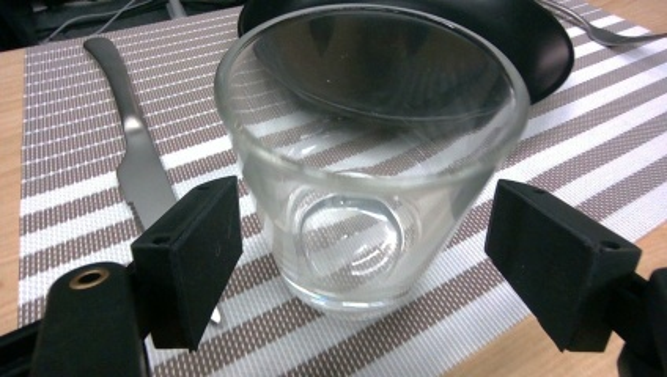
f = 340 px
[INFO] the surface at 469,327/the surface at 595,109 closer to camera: the surface at 469,327
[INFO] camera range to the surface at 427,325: 12.8cm
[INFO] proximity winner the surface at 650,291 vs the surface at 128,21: the surface at 650,291
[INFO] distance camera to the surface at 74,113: 20.1cm
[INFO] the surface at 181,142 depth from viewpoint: 18.7cm
